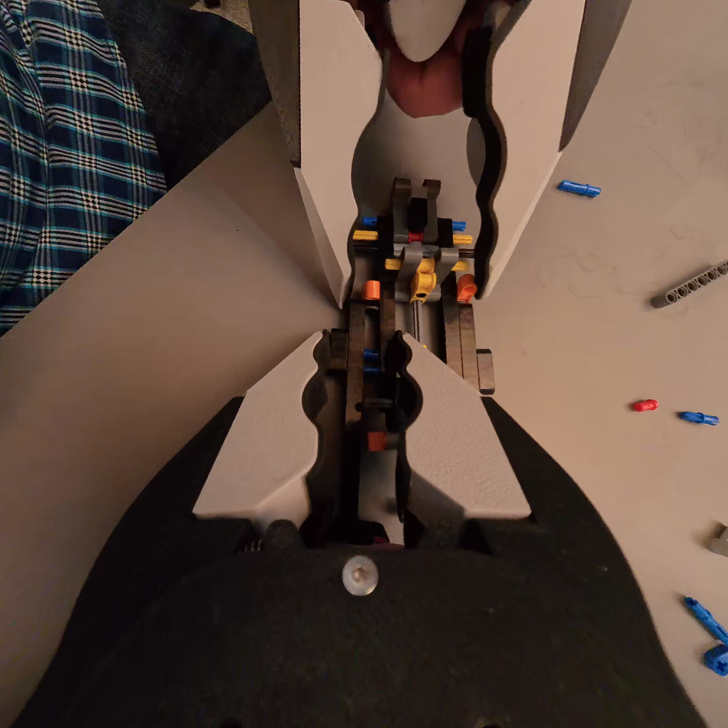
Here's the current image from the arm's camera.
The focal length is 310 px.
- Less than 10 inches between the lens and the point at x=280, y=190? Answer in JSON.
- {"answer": true}
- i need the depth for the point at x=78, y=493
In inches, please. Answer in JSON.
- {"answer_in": 5.2}
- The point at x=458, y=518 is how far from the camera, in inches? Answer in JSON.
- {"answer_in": 2.5}
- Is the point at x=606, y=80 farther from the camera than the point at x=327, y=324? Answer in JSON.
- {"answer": true}
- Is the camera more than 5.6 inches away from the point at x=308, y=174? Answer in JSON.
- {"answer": false}
